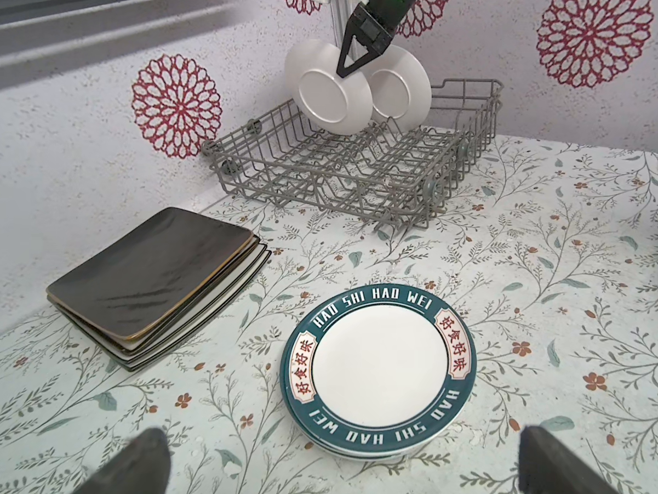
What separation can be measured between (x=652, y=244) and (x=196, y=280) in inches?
22.20

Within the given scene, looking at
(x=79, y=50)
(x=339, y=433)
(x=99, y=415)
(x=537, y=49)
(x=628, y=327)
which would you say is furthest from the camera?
(x=537, y=49)

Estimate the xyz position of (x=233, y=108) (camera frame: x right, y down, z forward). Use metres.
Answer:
(-0.199, -0.270, 0.774)

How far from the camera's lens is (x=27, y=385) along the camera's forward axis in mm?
460

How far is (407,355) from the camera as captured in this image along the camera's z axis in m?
0.368

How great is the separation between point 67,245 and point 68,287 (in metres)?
0.158

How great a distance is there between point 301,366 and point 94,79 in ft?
1.752

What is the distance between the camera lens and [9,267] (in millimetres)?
573

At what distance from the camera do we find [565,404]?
31.5 cm

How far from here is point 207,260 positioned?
0.493 m

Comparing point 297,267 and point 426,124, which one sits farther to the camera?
point 426,124

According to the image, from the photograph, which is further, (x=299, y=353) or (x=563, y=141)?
(x=563, y=141)

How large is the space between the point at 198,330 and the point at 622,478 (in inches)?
17.29

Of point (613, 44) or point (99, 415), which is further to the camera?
point (613, 44)

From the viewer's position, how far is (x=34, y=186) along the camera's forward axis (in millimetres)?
571

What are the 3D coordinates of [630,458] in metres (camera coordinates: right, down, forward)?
(0.233, 0.152, 0.275)

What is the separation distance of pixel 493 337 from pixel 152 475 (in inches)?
14.37

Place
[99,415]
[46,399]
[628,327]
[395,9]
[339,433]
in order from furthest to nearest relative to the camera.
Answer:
[395,9] → [46,399] → [99,415] → [628,327] → [339,433]

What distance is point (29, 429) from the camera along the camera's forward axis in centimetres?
41.0

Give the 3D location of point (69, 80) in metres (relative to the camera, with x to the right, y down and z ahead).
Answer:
(-0.387, -0.234, 0.566)

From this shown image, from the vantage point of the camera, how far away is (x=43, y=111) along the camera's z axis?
1.817 ft

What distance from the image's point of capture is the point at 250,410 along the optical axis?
1.237 ft

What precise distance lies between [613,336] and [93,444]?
52.4 centimetres
